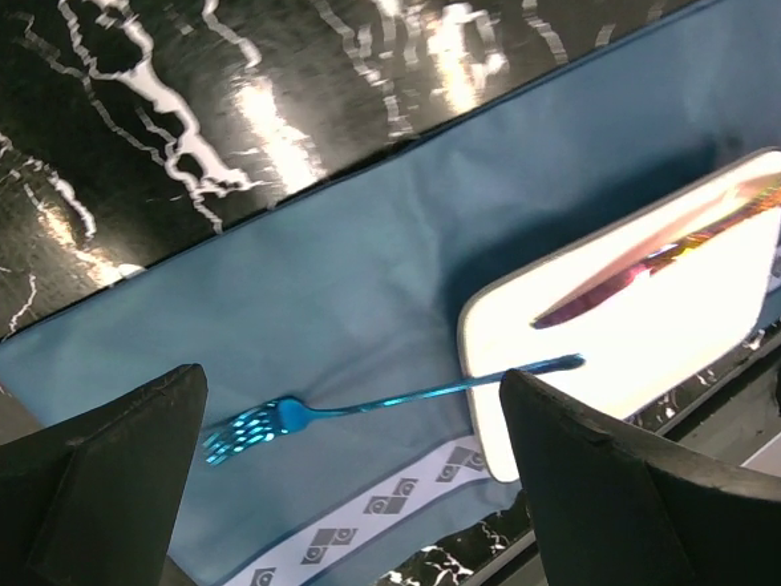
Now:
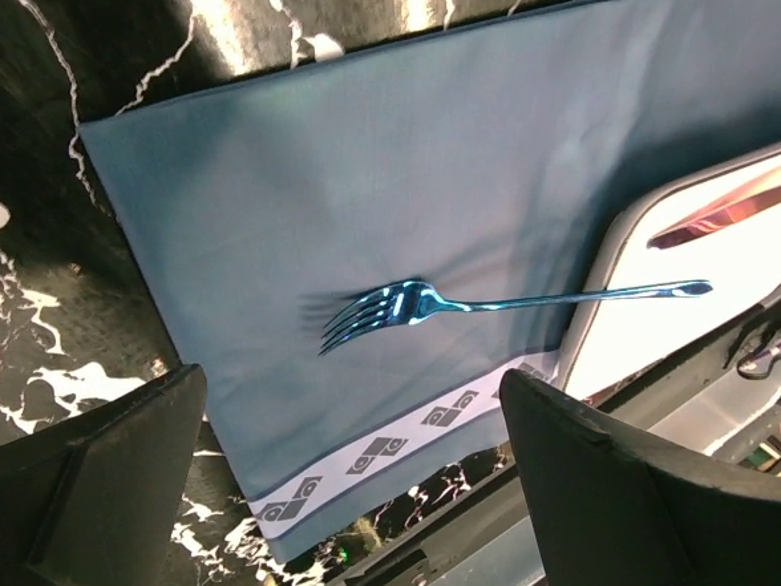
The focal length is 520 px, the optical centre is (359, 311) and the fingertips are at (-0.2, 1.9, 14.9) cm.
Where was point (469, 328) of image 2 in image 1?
[368, 426]
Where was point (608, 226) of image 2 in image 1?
[460, 320]
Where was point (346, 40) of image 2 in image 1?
[143, 262]
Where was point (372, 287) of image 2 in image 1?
[245, 409]
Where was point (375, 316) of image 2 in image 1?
[257, 431]
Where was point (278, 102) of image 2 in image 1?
[105, 312]
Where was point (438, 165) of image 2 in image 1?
[263, 314]
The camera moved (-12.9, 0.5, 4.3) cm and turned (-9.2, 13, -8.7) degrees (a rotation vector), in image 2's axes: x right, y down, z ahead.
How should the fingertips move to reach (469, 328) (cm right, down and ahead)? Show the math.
In image 1: (368, 426)
Lens distortion: small
With the camera's turn undone = (368, 426) rotated by (9.2, -13, 8.7) degrees = (238, 333)
Disparity in x = 238 - 469 = -231 px
Pixels from centre = 238 - 359 = -121 px
Depth = (focal length · move right - pixels from centre · move ahead) / disparity = (520 · (-12.9) - (-121) · 4.3) / (-231) = (-6708 - (-520.3)) / (-231) = -6187.7 / (-231) = 26.8 cm
Right of the camera = (x - centre x) · depth / focal length = (469 - 359) · 26.8 / 520 = 5.7 cm
Down from the camera = (y - centre y) · depth / focal length = (328 - 311) · 26.8 / 520 = 0.9 cm
Offset = (right, down, depth) - fingertips = (5.7, 0.9, 26.8) - (-0.2, 1.9, 14.9) = (5.9, -1.0, 11.9) cm
If I closed now, would that point be between the fingertips? no
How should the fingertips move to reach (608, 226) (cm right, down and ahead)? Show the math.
In image 1: (460, 320)
Lens distortion: small
With the camera's turn undone = (460, 320) rotated by (9.2, -13, 8.7) degrees = (345, 243)
Disparity in x = 345 - 608 = -263 px
Pixels from centre = 345 - 359 = -14 px
Depth = (focal length · move right - pixels from centre · move ahead) / disparity = (520 · (-12.9) - (-14) · 4.3) / (-263) = (-6708 - (-60.2)) / (-263) = -6647.8 / (-263) = 25.3 cm
Right of the camera ≈ 12.3 cm
Down from the camera ≈ -4.2 cm
Offset = (right, down, depth) - fingertips = (12.3, -4.2, 25.3) - (-0.2, 1.9, 14.9) = (12.5, -6.1, 10.4) cm
If I closed now, would that point be between the fingertips? no
